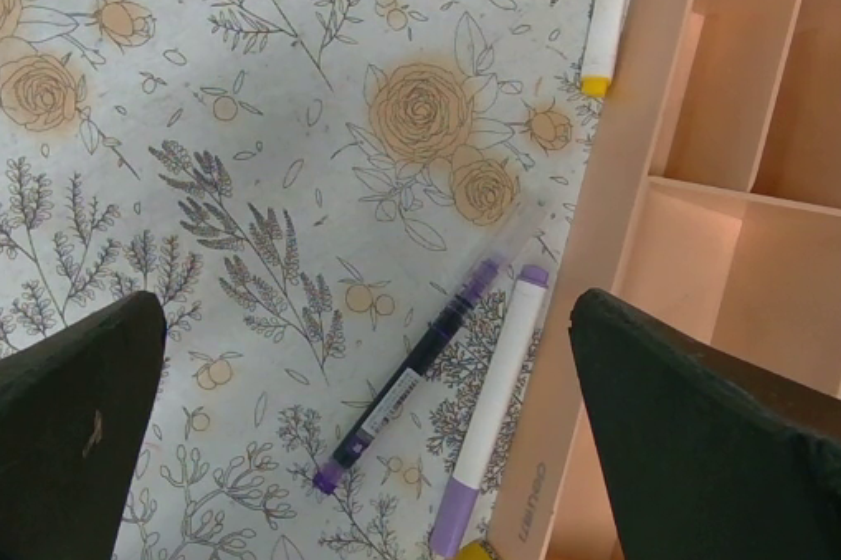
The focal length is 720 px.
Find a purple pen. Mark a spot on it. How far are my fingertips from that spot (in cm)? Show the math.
Where the fingertips would meet: at (366, 306), depth ≈ 14.9 cm
Purple pen: at (521, 222), depth ≈ 29.2 cm
Forward = object depth - fingertip depth = 29.2 - 14.9 = 14.3 cm
Right of the fingertips ≈ 6.2 cm
Down from the fingertips ≈ -1.7 cm
Straight-line distance = sqrt(forward^2 + right^2 + down^2) = sqrt(14.3^2 + 6.2^2 + (-1.7)^2) = 15.7 cm
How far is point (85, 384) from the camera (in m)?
0.108
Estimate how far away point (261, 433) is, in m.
0.276
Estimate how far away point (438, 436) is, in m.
0.294
